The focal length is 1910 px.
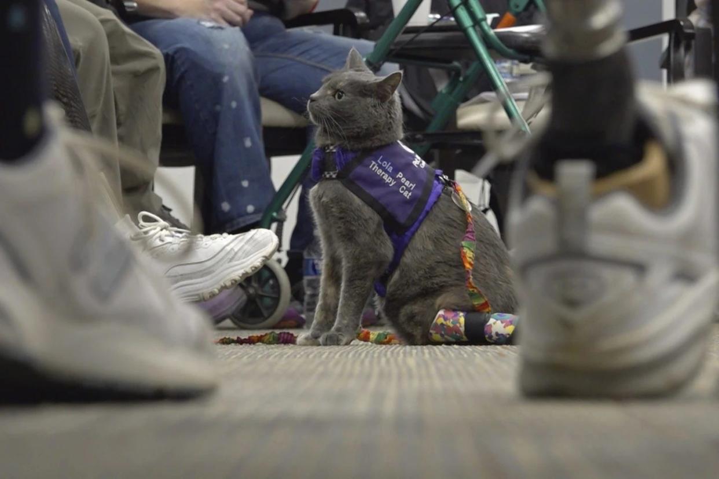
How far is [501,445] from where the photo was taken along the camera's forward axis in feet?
2.79

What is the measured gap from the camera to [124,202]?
404 centimetres

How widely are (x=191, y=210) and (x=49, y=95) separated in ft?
4.53

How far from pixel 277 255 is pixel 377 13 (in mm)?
919

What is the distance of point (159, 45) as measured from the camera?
15.2 ft

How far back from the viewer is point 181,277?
3570mm

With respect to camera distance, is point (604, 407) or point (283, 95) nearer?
point (604, 407)

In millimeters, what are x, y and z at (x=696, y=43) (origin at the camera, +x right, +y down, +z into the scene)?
(867, -505, 4918)

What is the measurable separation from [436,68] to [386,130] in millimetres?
1277

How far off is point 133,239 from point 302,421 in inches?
94.2

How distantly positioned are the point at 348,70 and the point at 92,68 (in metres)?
0.54

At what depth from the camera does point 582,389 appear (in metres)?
1.15

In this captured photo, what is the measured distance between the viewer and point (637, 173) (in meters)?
1.11

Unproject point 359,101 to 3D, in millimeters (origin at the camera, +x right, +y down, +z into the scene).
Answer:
(1, -276, 3822)

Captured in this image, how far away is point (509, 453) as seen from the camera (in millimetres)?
809

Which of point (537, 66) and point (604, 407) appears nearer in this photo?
point (604, 407)

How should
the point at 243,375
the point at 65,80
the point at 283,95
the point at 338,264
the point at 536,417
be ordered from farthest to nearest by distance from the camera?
the point at 283,95 → the point at 338,264 → the point at 65,80 → the point at 243,375 → the point at 536,417

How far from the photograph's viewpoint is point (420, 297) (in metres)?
3.59

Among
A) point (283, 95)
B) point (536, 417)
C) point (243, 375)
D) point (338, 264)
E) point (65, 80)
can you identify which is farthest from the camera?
point (283, 95)

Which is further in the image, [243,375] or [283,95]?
[283,95]

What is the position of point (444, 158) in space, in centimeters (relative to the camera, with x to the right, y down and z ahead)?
(26, -25, 589)

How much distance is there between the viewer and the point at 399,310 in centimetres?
362

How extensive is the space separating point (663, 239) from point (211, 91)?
349 cm
